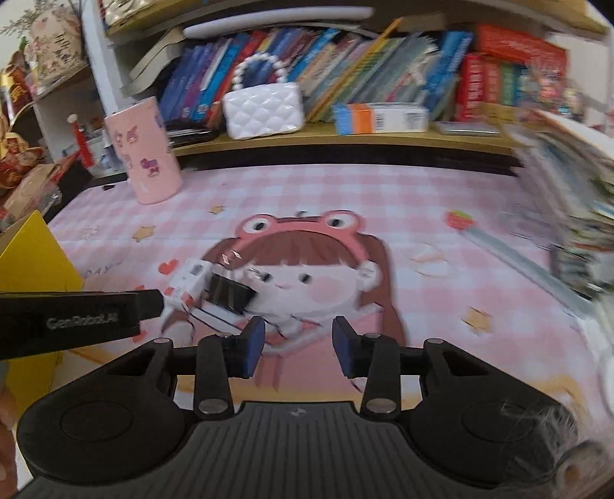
Input: Next, the distance between point <525, 248> and point <457, 209>. (Unit: centimeters)
Output: 10.1
Input: How far would I have to move to get from point <196, 23> to point <491, 117> in a straight line, in centimeters?
Output: 59.8
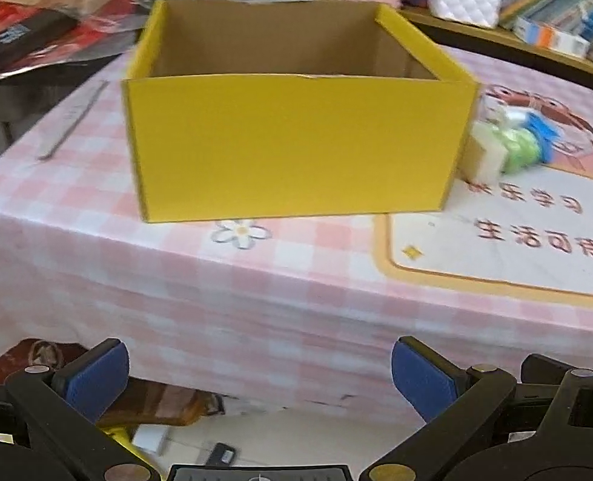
Input: Next, the distance between point <89, 139> and point <34, 334>. (Unit: centimeters)
Output: 22.9
Input: How far would I have to move to get from point <583, 86> to point <400, 458> in a straight line, in centimeters?
Output: 89.1
